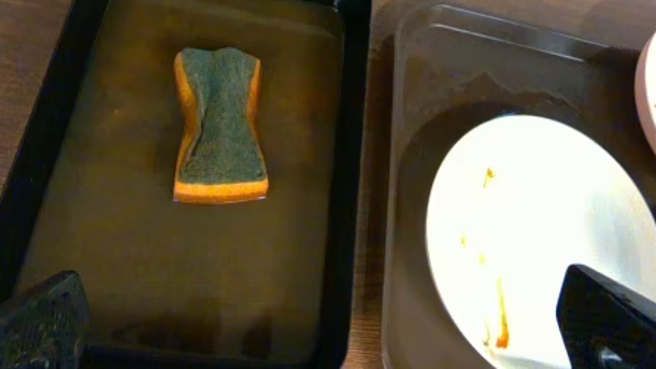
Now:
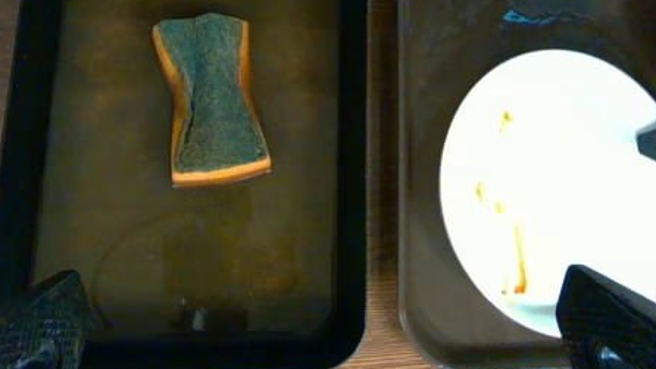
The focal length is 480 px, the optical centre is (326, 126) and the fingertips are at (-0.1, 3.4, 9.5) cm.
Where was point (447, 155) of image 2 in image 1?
[434, 199]
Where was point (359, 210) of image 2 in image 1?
[348, 244]
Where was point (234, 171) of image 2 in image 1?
[233, 188]
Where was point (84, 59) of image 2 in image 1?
[108, 79]
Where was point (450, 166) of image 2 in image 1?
[436, 212]
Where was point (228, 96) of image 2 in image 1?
[236, 120]
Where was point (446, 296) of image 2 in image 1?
[426, 345]
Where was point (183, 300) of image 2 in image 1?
[169, 311]
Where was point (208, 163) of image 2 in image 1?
[210, 176]
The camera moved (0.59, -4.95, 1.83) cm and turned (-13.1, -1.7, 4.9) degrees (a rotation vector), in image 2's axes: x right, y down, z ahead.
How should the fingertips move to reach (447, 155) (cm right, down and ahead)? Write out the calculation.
Same point in image 1: (434, 199)
Lens distortion: small
Without the rotation = (434, 199) rotated by (13.1, 1.7, -4.9) degrees = (450, 79)
Disparity in y = 79 - 155 = -76 px
Pixels from centre = 79 - 126 = -47 px
Depth = (focal length * move down - pixels from centre * move ahead) / disparity = (480 * (-4.95) - (-47) * 1.83) / (-76) = (-2376 - (-86.01)) / (-76) = -2289.99 / (-76) = 30.1 cm
Right of the camera = (x - centre x) * depth / focal length = (447 - 326) * 30.1 / 480 = 7.6 cm
Down from the camera = (y - centre y) * depth / focal length = (155 - 126) * 30.1 / 480 = 1.8 cm
Offset = (right, down, depth) - fingertips = (7.6, 1.8, 30.1) - (-0.1, 3.4, 9.5) = (7.7, -1.6, 20.6) cm
Is that point where the fingertips would close? no
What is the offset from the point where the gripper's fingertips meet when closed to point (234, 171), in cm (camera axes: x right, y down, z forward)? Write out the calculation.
Same point in image 1: (233, 188)
Lens distortion: small
Without the rotation = (233, 188) rotated by (13.1, 1.7, -4.9) degrees = (249, 85)
Disparity in y = 85 - 171 = -86 px
Pixels from centre = 85 - 126 = -41 px
Depth = (focal length * move down - pixels from centre * move ahead) / disparity = (480 * (-4.95) - (-41) * 1.83) / (-86) = (-2376 - (-75.03)) / (-86) = -2300.97 / (-86) = 26.8 cm
Right of the camera = (x - centre x) * depth / focal length = (234 - 326) * 26.8 / 480 = -5.1 cm
Down from the camera = (y - centre y) * depth / focal length = (171 - 126) * 26.8 / 480 = 2.5 cm
Offset = (right, down, depth) - fingertips = (-5.1, 2.5, 26.8) - (-0.1, 3.4, 9.5) = (-5.0, -0.9, 17.3) cm
Is that point where the fingertips would close? no
